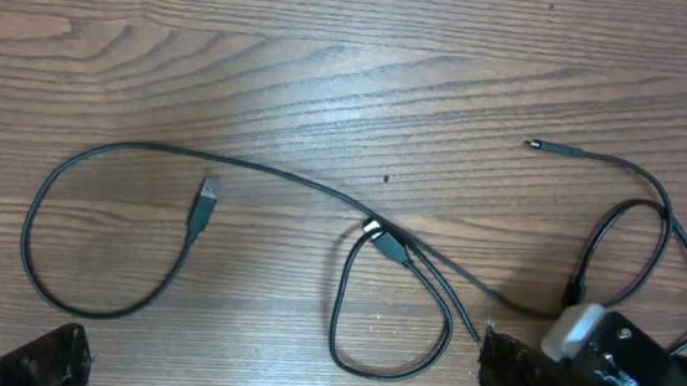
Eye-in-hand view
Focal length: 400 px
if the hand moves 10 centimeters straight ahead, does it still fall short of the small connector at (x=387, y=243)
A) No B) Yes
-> B
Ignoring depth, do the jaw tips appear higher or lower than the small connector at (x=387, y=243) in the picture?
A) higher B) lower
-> B
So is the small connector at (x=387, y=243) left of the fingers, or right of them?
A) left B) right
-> B
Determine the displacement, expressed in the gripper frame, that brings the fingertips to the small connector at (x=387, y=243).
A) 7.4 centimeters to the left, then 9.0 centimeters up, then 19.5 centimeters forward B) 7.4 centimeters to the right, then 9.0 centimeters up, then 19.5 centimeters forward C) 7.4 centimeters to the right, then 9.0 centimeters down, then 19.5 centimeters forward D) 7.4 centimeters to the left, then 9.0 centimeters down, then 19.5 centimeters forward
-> C
